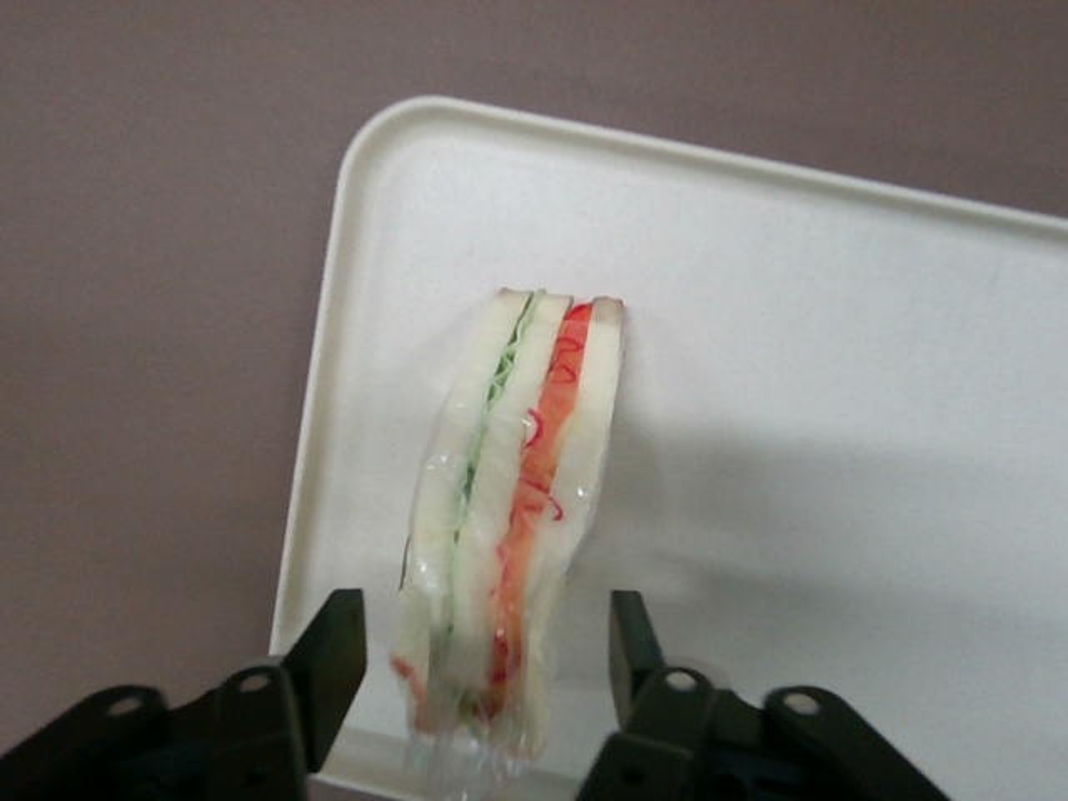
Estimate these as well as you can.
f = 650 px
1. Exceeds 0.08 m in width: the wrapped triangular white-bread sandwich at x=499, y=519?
no
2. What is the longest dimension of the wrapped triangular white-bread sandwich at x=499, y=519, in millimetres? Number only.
134
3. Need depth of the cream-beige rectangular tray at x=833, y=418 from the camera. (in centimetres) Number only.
23.7
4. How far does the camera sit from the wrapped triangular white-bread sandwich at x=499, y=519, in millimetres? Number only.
171
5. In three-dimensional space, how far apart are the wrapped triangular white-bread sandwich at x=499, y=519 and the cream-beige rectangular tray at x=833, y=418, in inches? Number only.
5.4
